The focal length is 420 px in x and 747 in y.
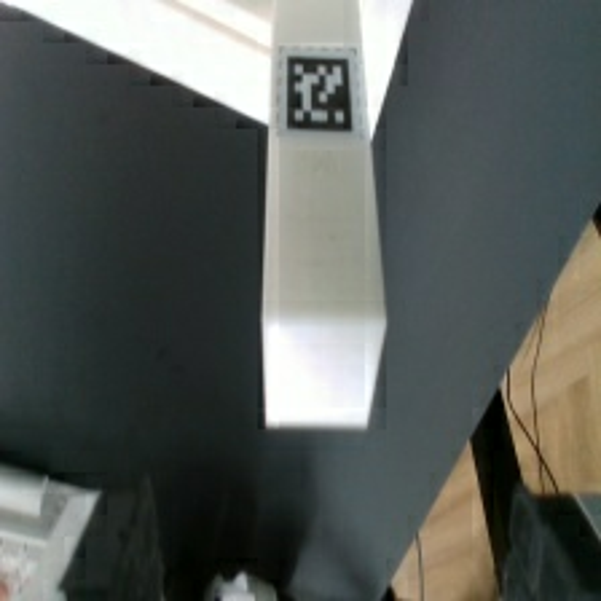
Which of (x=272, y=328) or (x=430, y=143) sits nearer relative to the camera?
(x=272, y=328)

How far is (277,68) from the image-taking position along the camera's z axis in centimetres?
13.7

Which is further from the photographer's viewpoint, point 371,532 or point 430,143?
point 371,532

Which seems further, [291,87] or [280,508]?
[280,508]

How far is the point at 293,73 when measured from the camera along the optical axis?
13.6 cm

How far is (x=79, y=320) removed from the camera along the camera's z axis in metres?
0.309

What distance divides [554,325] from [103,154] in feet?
4.990

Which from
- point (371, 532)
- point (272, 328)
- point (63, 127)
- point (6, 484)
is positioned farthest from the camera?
point (371, 532)

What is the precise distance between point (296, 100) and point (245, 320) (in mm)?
191

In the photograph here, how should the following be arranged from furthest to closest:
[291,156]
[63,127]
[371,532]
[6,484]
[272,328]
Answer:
[371,532] > [6,484] > [63,127] > [291,156] > [272,328]

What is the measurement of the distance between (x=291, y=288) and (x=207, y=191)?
17.5 centimetres

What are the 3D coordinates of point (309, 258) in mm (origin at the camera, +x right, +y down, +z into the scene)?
(1, -5, 109)

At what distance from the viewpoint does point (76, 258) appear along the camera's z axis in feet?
0.938

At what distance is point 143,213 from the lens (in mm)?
273

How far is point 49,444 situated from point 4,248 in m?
0.126

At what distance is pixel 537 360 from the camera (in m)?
1.498

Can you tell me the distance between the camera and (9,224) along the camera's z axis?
0.896 feet

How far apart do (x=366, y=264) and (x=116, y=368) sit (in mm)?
277

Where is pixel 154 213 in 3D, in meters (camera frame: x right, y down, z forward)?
(-0.097, -0.030, 0.273)

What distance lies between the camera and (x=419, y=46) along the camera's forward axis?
0.233 m

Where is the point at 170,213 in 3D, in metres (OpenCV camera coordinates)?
(-0.087, -0.030, 0.273)

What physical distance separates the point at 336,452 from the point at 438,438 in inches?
3.59

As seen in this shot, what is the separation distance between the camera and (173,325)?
0.314m
